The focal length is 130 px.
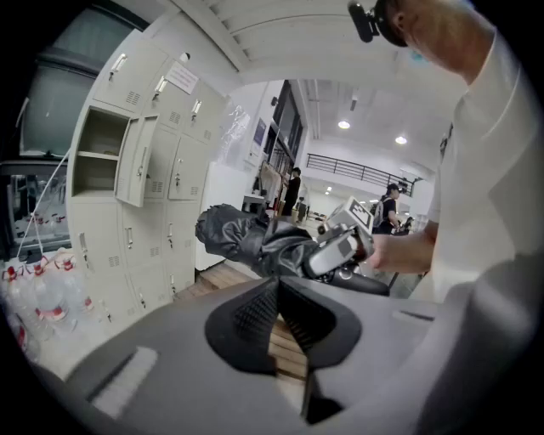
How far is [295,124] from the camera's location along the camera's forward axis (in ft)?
14.099

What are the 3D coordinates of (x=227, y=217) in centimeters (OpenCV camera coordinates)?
(-7.3, 0.0, 19.9)

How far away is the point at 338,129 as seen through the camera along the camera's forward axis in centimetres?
470.4

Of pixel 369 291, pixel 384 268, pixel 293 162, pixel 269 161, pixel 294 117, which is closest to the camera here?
pixel 369 291

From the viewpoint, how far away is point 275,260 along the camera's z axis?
0.155m

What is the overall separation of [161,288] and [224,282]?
63.6cm

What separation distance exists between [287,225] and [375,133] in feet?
21.430

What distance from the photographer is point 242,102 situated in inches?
57.76

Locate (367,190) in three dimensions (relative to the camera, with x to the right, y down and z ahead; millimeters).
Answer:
(4311, -1190, 5029)

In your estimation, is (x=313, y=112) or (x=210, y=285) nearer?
(x=210, y=285)

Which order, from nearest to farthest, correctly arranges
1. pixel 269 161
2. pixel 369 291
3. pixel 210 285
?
pixel 369 291, pixel 210 285, pixel 269 161

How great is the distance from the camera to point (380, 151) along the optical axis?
4.477 metres

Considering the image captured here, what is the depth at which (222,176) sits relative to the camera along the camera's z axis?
1083 mm

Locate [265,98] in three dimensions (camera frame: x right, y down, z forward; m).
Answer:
(-0.134, -2.181, 1.857)

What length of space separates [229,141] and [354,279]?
1.539 meters

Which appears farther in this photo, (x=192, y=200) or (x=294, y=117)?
(x=294, y=117)

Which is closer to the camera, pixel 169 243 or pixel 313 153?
pixel 169 243

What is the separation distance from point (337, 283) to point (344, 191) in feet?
21.144

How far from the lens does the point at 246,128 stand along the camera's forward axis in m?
1.395

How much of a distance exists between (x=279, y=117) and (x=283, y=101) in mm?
577

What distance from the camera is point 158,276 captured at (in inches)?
28.85

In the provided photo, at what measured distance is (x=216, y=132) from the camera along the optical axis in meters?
0.891

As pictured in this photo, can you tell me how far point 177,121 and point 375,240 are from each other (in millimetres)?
1096
